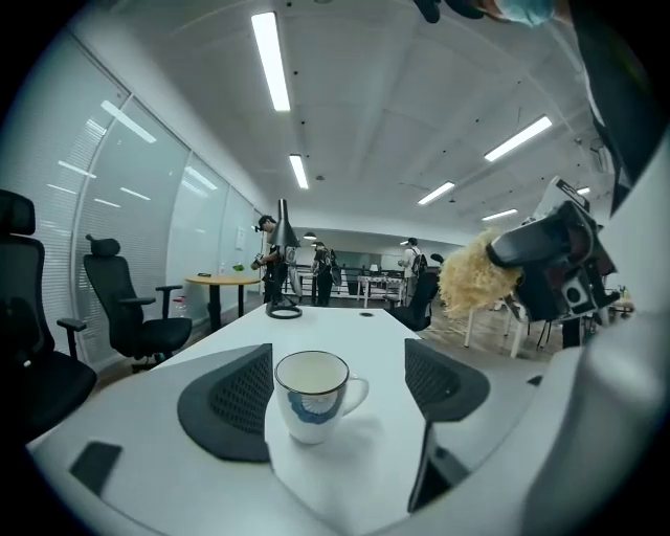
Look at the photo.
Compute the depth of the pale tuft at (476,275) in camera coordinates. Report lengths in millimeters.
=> 110
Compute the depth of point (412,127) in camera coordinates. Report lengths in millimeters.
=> 2312
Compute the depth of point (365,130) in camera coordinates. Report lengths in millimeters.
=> 2622
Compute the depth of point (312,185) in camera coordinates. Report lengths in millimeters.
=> 4820
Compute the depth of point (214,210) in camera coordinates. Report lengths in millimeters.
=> 2157
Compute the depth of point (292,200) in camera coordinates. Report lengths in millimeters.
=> 4878
